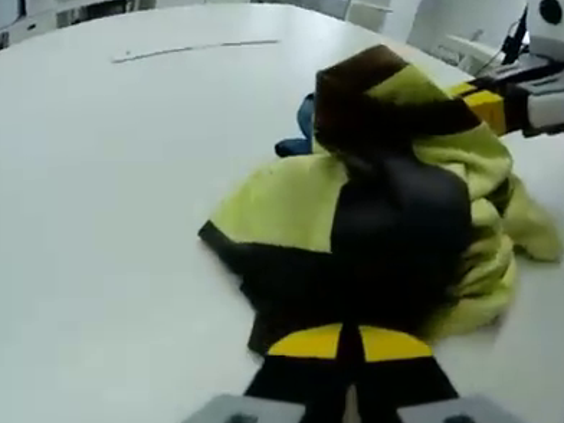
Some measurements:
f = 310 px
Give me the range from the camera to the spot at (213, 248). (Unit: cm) Approximately 14.9 centimeters.
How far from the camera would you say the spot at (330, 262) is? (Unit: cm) Looks like 11.4 centimeters.
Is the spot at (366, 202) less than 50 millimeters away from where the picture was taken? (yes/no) No.
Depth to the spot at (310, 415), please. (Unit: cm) 6.1 centimeters.
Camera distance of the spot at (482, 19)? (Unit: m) Estimated at 3.154 meters.
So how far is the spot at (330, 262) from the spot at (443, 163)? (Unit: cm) I get 7.3 centimeters.
